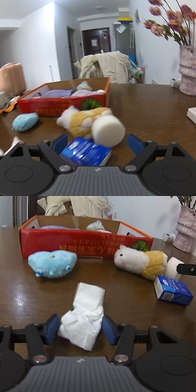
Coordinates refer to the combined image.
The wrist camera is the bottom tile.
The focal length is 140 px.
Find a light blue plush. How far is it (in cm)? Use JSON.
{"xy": [52, 264], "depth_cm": 22.4}
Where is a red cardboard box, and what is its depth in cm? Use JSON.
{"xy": [81, 243], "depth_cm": 29.5}
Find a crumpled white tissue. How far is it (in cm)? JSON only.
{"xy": [85, 314], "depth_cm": 14.6}
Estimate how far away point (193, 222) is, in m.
0.465
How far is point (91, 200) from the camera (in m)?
0.982
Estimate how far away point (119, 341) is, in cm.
7.6
